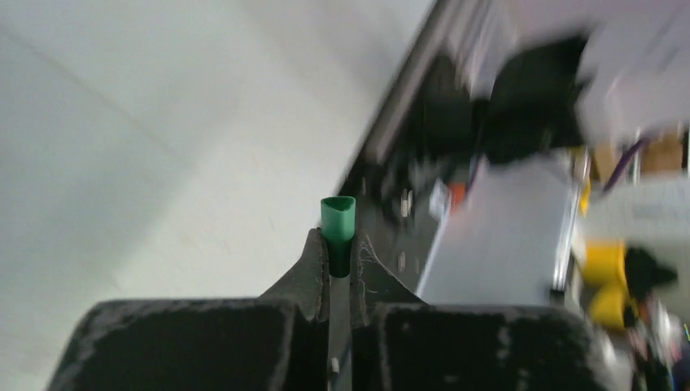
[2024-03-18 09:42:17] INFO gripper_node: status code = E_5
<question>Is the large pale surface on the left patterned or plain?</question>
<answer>It is mostly plain, with a faint thin line and a soft shadow on it.</answer>
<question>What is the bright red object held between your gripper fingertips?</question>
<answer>The object between your fingertips is green, not red, and it looks like a small cap or tube.</answer>
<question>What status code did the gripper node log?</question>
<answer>The gripper node logged status code E_5.</answer>
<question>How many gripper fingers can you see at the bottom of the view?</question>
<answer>You can see two gripper fingers.</answer>
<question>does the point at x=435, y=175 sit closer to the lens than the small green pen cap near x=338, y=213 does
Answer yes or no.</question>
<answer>No</answer>
